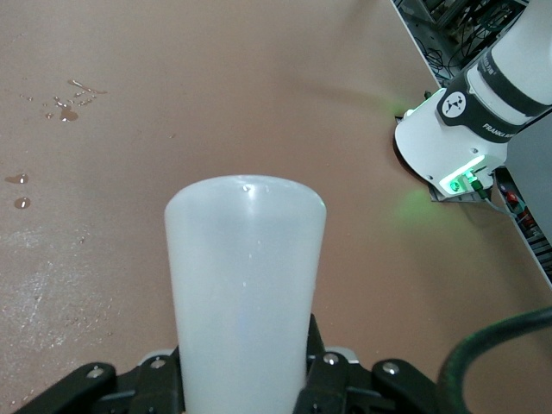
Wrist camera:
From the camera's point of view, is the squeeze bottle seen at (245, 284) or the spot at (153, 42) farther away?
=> the spot at (153, 42)
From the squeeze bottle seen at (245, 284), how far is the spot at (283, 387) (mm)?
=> 39 mm
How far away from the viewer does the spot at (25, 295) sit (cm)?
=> 27.3 cm
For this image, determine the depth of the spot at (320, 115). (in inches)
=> 21.5 in
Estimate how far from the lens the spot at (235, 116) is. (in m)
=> 0.467 m
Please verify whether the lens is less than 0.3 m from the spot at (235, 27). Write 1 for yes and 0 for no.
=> 0
